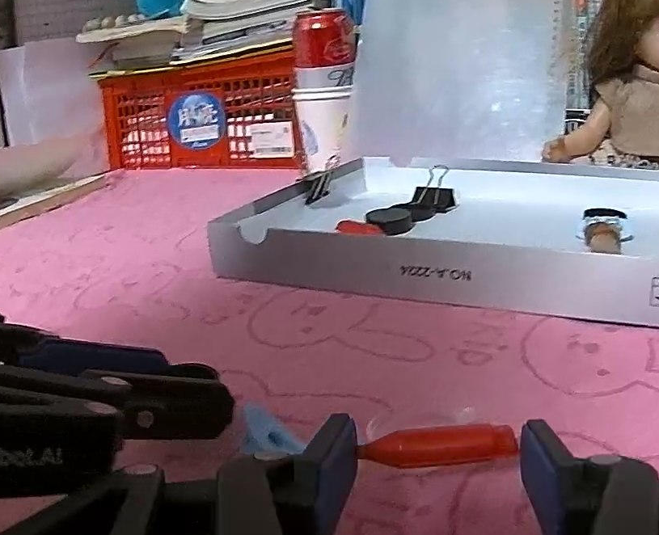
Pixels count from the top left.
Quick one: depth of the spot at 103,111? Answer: 86.5 centimetres
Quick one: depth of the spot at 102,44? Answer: 82.8 centimetres
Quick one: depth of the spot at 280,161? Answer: 73.9 centimetres
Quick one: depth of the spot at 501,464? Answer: 18.6 centimetres
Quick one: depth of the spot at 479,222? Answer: 43.2 centimetres
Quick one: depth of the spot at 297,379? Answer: 25.2 centimetres
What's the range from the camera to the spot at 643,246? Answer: 36.2 centimetres
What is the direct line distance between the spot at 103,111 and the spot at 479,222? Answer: 66.8 centimetres
